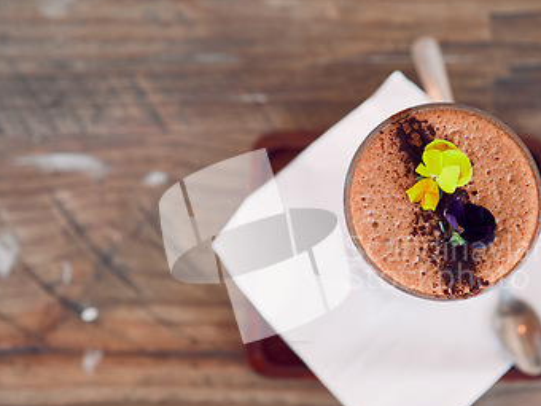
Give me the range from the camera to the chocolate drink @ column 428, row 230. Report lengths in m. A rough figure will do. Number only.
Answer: 0.36
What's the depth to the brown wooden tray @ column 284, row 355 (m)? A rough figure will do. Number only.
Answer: 0.40
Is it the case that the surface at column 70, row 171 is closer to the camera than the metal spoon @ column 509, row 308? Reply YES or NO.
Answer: NO
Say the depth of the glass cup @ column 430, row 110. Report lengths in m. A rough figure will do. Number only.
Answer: 0.36
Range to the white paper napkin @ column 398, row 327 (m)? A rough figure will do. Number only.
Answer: 0.38
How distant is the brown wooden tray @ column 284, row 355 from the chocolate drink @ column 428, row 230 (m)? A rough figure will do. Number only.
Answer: 0.10
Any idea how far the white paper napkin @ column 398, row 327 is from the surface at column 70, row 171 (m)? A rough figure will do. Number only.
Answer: 0.19
